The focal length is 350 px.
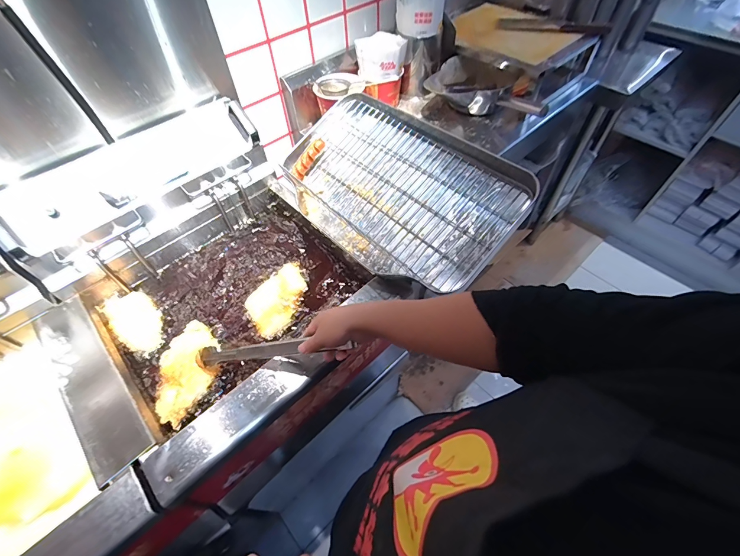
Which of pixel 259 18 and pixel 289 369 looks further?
pixel 259 18

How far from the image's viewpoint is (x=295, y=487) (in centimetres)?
100.5

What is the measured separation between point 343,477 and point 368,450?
11.4 centimetres

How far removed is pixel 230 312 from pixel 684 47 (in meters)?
1.595

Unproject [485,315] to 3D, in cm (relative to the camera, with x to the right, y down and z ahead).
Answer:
(11.5, 3.7, 34.6)

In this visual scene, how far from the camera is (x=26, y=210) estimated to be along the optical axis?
600 mm

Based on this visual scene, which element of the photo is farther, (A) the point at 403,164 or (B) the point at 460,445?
(A) the point at 403,164

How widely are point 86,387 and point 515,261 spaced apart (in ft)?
5.152

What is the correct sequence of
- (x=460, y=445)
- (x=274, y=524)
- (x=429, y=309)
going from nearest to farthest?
1. (x=460, y=445)
2. (x=429, y=309)
3. (x=274, y=524)

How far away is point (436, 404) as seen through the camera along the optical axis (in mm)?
1291

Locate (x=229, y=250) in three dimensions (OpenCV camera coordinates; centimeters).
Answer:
(-31.8, -6.2, 78.6)

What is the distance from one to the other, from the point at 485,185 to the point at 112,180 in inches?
28.50

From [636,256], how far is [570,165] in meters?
0.571

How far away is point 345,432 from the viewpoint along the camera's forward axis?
3.614 ft

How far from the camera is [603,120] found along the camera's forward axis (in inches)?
48.36

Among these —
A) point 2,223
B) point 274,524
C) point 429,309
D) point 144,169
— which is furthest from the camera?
point 274,524

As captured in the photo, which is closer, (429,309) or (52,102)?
(429,309)

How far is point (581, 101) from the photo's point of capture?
1168mm

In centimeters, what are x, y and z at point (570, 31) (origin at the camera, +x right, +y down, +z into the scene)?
(54.4, -66.7, 94.4)

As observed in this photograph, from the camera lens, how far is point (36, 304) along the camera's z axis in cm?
64.0

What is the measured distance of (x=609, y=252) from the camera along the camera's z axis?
164.5cm

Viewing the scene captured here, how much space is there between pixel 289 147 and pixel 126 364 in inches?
27.68

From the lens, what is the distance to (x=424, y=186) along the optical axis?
2.343ft
